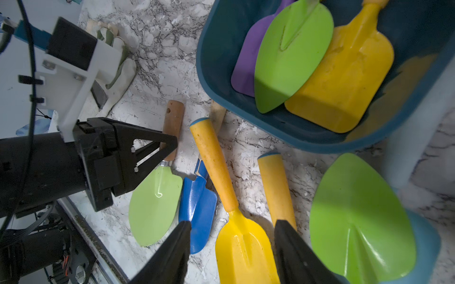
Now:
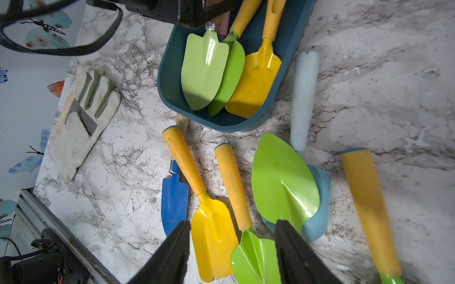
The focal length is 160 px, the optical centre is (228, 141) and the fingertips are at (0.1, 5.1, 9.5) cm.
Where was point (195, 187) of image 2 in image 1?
[227, 201]
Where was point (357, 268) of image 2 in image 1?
out of view
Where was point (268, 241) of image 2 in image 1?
out of view
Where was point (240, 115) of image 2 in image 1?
[307, 118]
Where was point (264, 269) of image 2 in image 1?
out of view
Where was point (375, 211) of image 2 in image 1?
out of view
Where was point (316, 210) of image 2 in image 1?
[403, 272]
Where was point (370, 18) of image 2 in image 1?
out of view
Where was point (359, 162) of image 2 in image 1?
out of view
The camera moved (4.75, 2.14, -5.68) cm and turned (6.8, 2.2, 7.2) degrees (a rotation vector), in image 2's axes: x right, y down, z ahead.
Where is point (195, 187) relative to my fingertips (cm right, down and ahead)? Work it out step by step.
Same point in image 1: (227, 201)
Lens distortion: small
Without the rotation = (227, 201) rotated by (-6.8, -2.2, -7.2) degrees = (230, 224)
Shift in y = 224 - 187 = 37 px
Pixels from centre = 224 - 141 = 83 px
Depth = (focal length · move down - pixels from centre · move ahead) / shift = (160 · 2.14 - 83 · (-5.68)) / 37 = (342.4 - (-471.44)) / 37 = 813.84 / 37 = 22.0 cm
Right of the camera ≈ -4.6 cm
Down from the camera ≈ 5.9 cm
Offset = (right, down, depth) - fingertips = (-4.6, 5.9, 22.0) - (0.1, 5.1, 9.5) = (-4.7, 0.8, 12.5) cm
Would the fingertips close on that exact spot? no
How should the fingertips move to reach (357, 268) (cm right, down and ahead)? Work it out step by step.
Same point in image 1: out of view, so can't triangulate
Estimated depth ≈ 16.3 cm
Right of the camera ≈ 13.2 cm
Down from the camera ≈ 12.2 cm
Offset = (right, down, depth) - fingertips = (13.2, 12.2, 16.3) - (0.1, 5.1, 9.5) = (13.1, 7.1, 6.8) cm
Would the fingertips close on that exact spot? no
